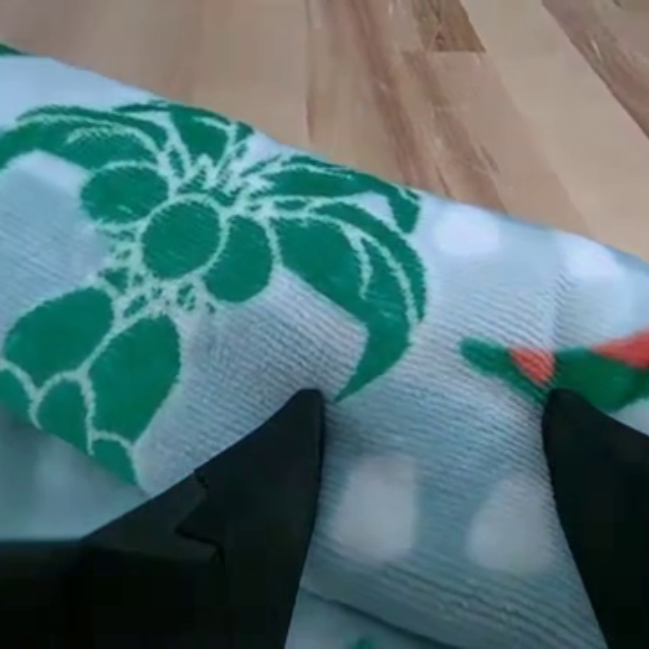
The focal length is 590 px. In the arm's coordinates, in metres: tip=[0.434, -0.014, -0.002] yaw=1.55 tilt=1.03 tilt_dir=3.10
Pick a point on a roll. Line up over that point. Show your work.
Roll: at (419, 390)
Where the gripper would land: (441, 431)
Gap right in the image ≈ -0.004 m
Gap up in the image ≈ 0.006 m
Image right, in the arm's axes = (cos(yaw), sin(yaw)) = (cos(1.55), sin(1.55)) = (0.021, 1.000)
Image up, in the arm's axes = (-sin(yaw), cos(yaw)) = (-1.000, 0.021)
Move = gap right × image right + gap up × image up = -0.004 × (0.021, 1.000) + 0.006 × (-1.000, 0.021) = (-0.006, -0.004) m
Target = tip + move = (0.434, -0.014) + (-0.006, -0.004) = (0.428, -0.018) m
Length of the move = √((-0.006)² + (-0.004)²) = 0.007 m
Lined up already (within 0.02 m)? 0.007 < 0.02, so yes
